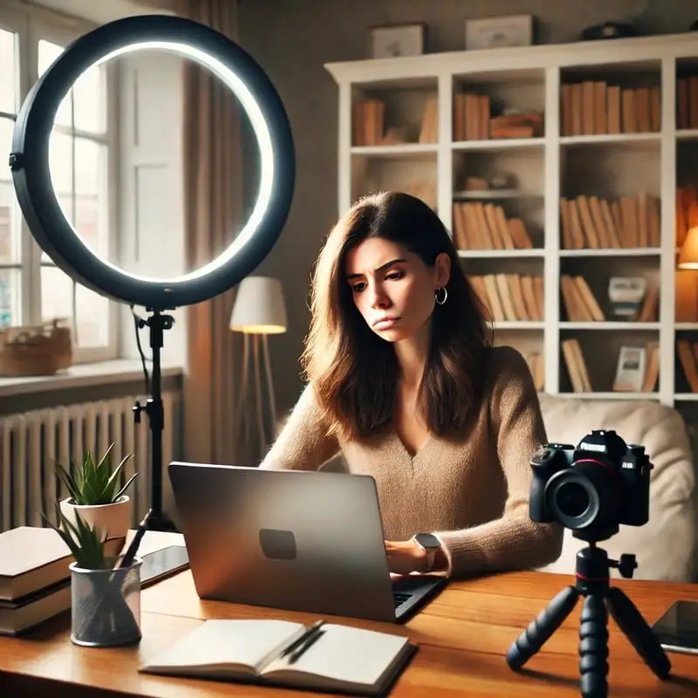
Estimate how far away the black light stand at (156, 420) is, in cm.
150.2
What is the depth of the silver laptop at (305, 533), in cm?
117.4
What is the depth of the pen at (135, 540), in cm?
110.4
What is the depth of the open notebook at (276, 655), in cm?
101.2
